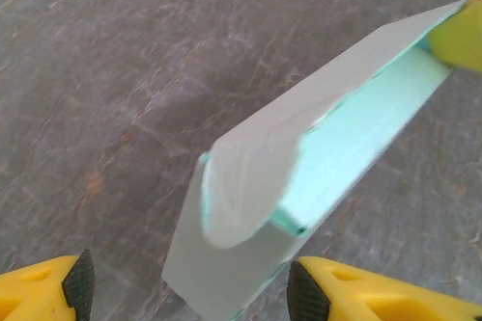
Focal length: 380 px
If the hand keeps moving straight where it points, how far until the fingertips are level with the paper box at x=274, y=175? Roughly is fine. 0.02 m
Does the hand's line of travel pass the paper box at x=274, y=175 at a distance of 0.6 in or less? no
